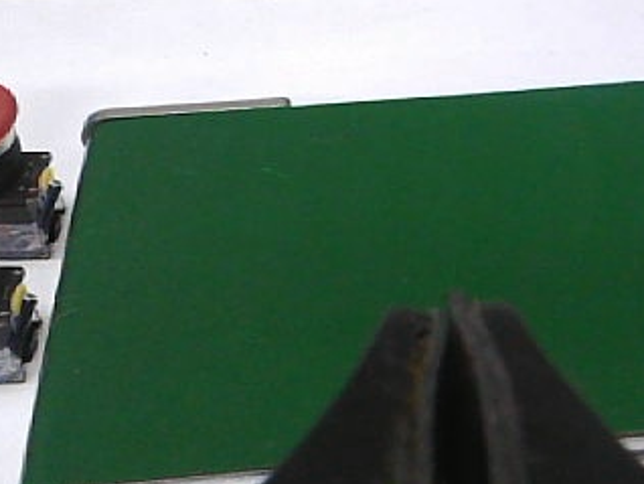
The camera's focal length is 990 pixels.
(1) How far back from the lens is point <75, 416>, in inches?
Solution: Somewhere near 12.4 in.
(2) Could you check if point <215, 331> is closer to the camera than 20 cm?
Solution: No.
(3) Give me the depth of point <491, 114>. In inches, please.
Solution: That's 14.9 in.
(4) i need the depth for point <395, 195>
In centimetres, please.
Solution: Maybe 35.8 cm.
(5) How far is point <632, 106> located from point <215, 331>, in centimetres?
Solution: Looks like 18.0 cm.
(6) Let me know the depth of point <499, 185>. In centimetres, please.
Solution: The depth is 35.6 cm.
